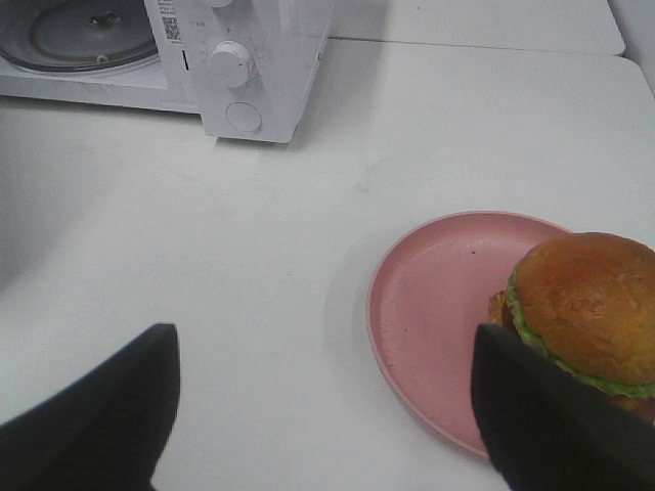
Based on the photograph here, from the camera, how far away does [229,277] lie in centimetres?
43.7

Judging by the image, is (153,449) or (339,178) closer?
(153,449)

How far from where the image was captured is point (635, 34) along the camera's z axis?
677 millimetres

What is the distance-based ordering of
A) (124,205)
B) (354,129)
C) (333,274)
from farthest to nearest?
(354,129) → (124,205) → (333,274)

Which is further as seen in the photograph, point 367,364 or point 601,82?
point 601,82

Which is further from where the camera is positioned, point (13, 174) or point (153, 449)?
point (13, 174)

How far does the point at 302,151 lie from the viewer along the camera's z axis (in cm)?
54.5

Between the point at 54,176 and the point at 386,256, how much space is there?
35.4 centimetres

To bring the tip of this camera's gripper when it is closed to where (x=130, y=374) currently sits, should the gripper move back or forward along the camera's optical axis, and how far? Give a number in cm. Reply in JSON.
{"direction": "back", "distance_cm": 3.0}

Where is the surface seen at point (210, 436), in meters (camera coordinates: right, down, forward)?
(-0.080, 0.143, 0.349)

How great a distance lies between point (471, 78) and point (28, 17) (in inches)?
21.74

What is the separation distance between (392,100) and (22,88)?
0.420 metres

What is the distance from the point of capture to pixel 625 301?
300 mm

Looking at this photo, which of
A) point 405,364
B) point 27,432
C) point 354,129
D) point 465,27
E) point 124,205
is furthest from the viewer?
point 465,27

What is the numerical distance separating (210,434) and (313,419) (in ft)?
0.232

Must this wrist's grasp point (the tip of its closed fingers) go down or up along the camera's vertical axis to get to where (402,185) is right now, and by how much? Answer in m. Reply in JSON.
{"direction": "up", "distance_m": 0.071}

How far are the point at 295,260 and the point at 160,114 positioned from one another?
272mm

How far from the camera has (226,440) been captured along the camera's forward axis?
1.137ft

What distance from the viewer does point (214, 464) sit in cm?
33.6

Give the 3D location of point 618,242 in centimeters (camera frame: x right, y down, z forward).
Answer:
(18.4, 1.1, 32.6)

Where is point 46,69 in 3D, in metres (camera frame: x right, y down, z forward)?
(-0.309, -0.172, 0.568)

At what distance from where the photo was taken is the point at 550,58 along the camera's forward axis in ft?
2.159

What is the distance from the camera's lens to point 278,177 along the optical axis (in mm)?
520

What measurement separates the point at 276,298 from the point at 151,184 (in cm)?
19.4

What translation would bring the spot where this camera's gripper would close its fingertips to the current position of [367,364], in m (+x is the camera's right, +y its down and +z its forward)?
(0.030, 0.072, 0.260)

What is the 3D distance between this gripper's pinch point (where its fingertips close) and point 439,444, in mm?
259

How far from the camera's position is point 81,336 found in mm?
402
